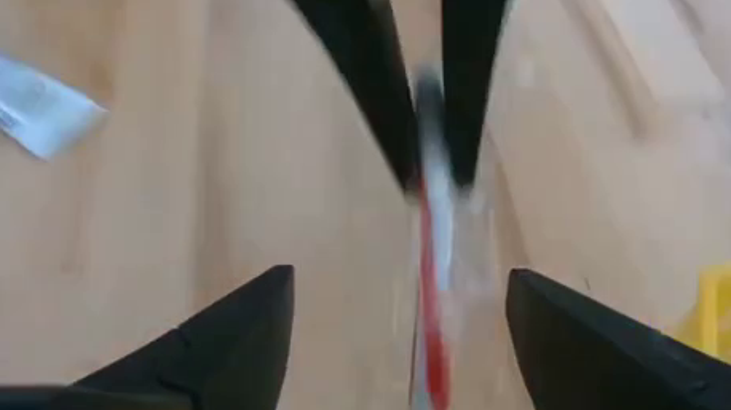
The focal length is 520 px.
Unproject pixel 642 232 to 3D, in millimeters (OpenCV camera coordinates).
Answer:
(122, 12, 227)

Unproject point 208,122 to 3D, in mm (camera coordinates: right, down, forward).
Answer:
(-76, -40, 248)

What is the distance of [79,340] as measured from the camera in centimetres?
19.4

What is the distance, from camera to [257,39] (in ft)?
0.910

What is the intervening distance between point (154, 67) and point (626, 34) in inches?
10.28

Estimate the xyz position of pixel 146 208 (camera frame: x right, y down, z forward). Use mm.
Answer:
(-95, 1, 223)

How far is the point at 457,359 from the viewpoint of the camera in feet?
0.643

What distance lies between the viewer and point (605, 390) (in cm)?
7.0

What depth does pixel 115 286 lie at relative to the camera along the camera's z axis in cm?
20.5

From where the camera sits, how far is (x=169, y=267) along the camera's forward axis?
8.26 inches

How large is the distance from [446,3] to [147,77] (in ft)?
0.664

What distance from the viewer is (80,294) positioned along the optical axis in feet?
0.664

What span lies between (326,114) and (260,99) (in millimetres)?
34

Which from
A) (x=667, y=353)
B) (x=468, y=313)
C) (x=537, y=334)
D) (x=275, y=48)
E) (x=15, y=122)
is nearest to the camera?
(x=667, y=353)

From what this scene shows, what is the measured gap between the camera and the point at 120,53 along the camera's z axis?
0.882 ft

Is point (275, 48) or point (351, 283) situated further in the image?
point (275, 48)

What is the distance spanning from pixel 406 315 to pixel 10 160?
0.191 meters

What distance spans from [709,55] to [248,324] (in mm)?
314

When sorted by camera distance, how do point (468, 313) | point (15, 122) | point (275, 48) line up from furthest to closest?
1. point (275, 48)
2. point (15, 122)
3. point (468, 313)

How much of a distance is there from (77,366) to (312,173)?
0.391ft

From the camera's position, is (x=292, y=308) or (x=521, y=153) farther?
(x=521, y=153)

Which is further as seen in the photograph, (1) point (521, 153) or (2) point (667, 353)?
(1) point (521, 153)

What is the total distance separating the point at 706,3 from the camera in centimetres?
30.9
